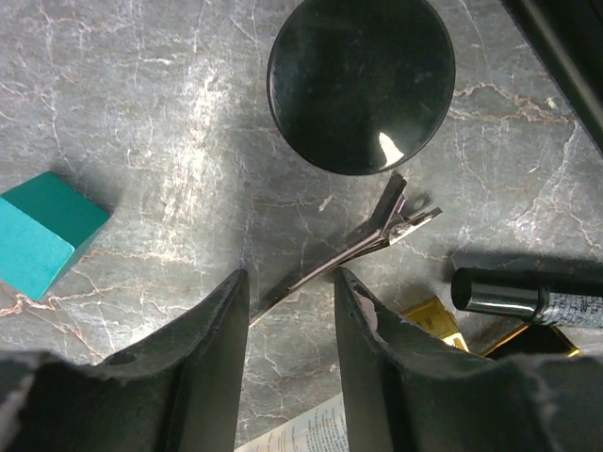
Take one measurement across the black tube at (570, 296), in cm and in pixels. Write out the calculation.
True span ~ 1.7 cm
Endpoints: (567, 326), (572, 277)
Span in pixels = sqrt((572 - 567)**2 + (326 - 277)**2) = 49 px
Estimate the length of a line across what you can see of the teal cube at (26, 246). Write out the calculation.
True span ~ 3.5 cm
Endpoints: (3, 280), (68, 185)
Span in pixels = sqrt((68 - 3)**2 + (280 - 185)**2) = 115 px
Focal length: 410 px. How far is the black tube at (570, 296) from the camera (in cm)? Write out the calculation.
Depth = focal length * true span / span in pixels = 410 * 1.7 / 49 = 14.2 cm
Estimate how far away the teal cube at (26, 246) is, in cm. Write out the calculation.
Depth = focal length * true span / span in pixels = 410 * 3.5 / 115 = 12.5 cm
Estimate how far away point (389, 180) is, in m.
0.14
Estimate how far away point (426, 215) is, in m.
0.14
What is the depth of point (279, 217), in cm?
14.3
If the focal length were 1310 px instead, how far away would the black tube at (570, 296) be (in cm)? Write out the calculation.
Depth = focal length * true span / span in pixels = 1310 * 1.7 / 49 = 45.4 cm
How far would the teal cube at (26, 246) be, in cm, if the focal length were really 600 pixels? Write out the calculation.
Depth = focal length * true span / span in pixels = 600 * 3.5 / 115 = 18.3 cm
